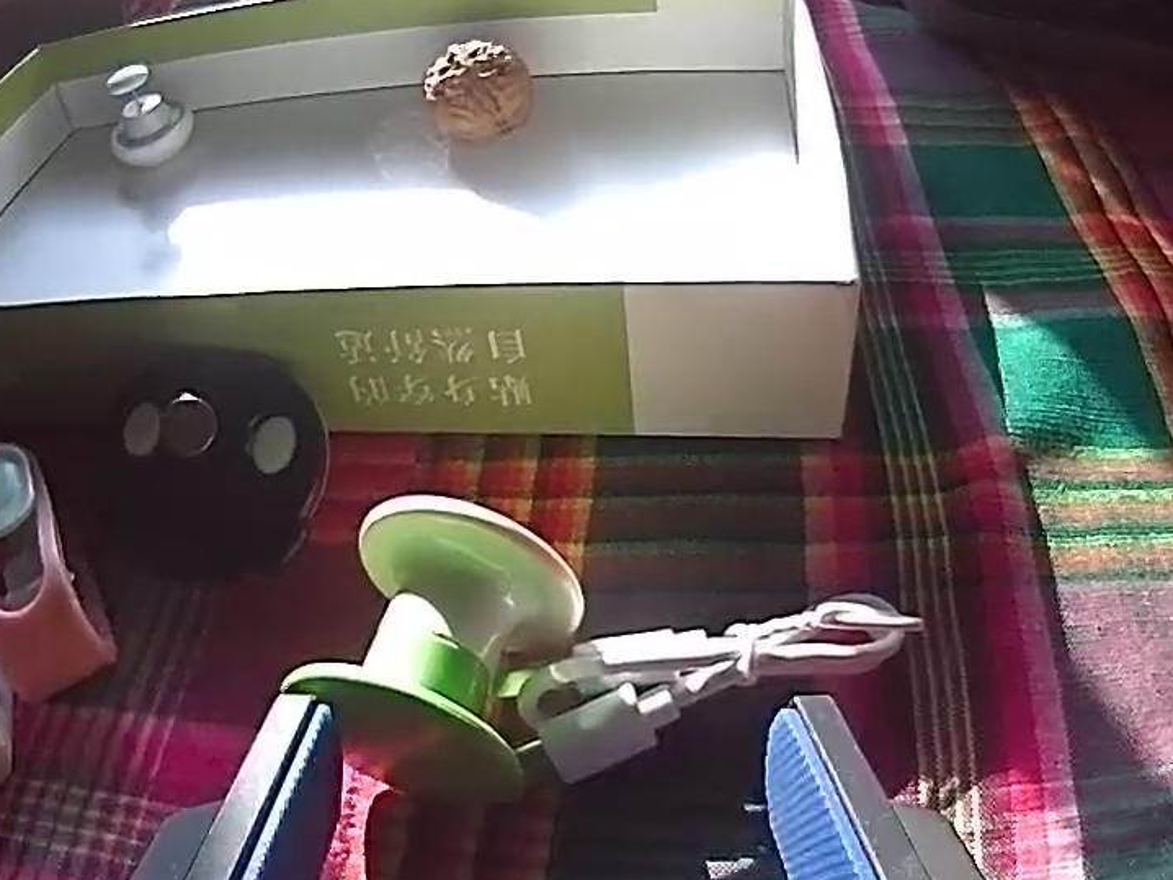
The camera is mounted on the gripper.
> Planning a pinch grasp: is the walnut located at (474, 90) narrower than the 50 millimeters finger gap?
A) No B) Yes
B
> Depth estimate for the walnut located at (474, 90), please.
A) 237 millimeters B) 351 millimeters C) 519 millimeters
A
